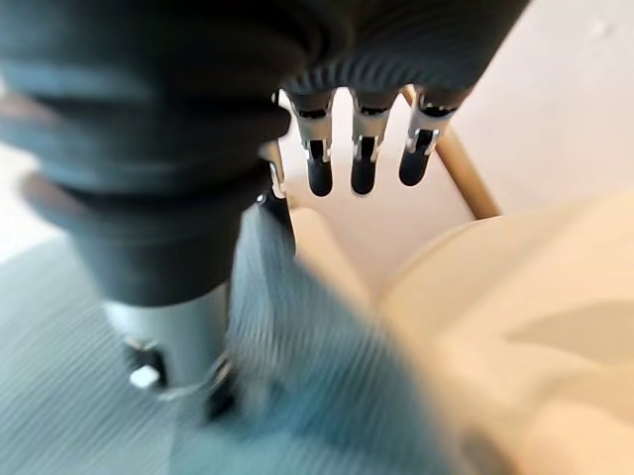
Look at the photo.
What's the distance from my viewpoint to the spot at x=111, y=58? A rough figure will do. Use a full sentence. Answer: From the lens, the spot at x=111, y=58 is about 4 centimeters away.
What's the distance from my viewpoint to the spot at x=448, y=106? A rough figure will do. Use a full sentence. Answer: From the lens, the spot at x=448, y=106 is about 12 centimeters away.
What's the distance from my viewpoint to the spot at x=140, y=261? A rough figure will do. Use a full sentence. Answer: From the lens, the spot at x=140, y=261 is about 6 centimeters away.
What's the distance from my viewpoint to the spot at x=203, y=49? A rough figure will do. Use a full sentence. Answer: From the lens, the spot at x=203, y=49 is about 4 centimeters away.
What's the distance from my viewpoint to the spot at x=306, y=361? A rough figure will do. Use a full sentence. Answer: From the lens, the spot at x=306, y=361 is about 13 centimeters away.
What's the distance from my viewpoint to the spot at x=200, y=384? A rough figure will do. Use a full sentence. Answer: From the lens, the spot at x=200, y=384 is about 12 centimeters away.
